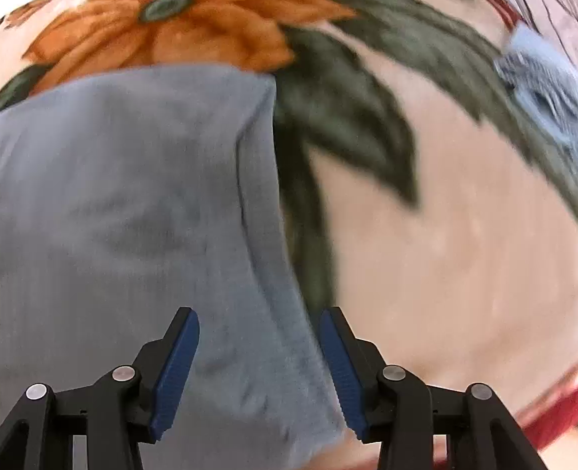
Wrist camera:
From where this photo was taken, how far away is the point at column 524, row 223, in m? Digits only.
0.190

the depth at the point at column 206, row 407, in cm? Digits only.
15.1

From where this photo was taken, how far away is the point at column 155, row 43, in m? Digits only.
0.288

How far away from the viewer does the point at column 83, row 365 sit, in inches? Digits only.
6.0

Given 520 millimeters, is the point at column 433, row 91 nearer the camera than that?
Yes

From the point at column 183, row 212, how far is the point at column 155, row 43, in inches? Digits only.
10.0

